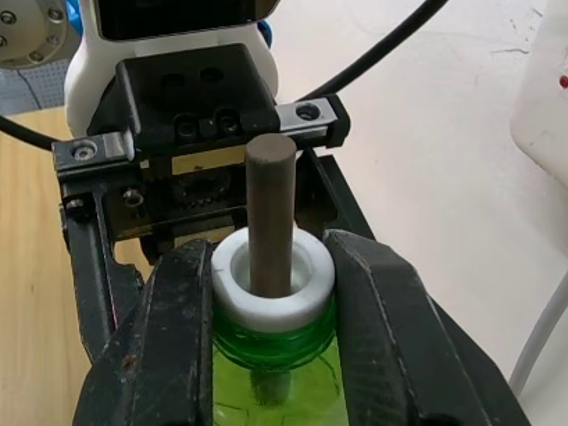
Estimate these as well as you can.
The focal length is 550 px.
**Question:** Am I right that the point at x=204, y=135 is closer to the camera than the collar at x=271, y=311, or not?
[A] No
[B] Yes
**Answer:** [A] No

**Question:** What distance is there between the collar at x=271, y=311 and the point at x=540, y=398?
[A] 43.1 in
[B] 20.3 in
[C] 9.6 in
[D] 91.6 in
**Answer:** [C] 9.6 in

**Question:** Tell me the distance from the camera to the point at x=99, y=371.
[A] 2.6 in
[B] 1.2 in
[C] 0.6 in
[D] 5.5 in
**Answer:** [A] 2.6 in

